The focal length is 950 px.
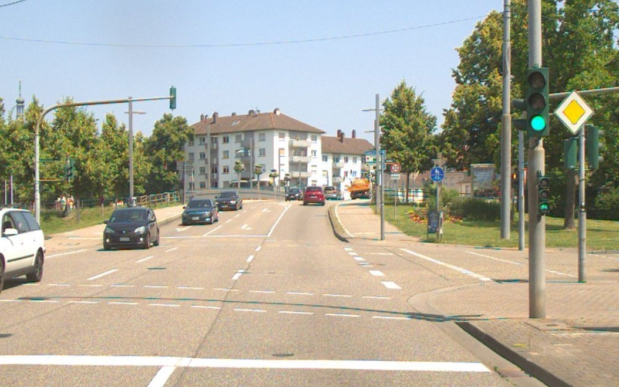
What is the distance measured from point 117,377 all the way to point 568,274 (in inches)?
624

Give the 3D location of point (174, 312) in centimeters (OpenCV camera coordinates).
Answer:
(-192, 162, 1352)

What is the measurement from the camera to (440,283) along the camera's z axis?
64.4 ft

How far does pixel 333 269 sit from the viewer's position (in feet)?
75.7

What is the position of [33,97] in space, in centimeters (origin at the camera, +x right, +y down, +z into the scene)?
(-1621, -537, 5556)

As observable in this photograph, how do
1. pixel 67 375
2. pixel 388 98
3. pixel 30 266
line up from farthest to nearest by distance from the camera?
pixel 388 98, pixel 30 266, pixel 67 375

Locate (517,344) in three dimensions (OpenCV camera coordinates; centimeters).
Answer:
(221, 153, 1010)

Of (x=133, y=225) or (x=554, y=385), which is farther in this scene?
(x=133, y=225)

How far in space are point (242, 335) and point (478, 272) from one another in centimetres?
1246

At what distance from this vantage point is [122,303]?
47.9ft

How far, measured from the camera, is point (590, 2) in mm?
52733

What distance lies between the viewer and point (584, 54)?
2041 inches

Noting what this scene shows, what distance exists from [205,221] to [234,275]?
3450cm

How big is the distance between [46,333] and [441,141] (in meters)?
65.0

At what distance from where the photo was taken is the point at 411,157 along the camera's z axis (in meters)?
73.4

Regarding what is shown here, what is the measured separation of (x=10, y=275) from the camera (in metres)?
17.1

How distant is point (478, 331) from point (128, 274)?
442 inches

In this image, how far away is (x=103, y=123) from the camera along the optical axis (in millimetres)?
70463

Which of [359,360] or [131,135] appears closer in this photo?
[359,360]

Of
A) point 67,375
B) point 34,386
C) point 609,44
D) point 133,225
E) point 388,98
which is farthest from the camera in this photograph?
point 388,98

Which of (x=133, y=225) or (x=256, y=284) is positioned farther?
(x=133, y=225)

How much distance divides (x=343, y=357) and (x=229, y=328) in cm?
259

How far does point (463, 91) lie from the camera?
73.4 m
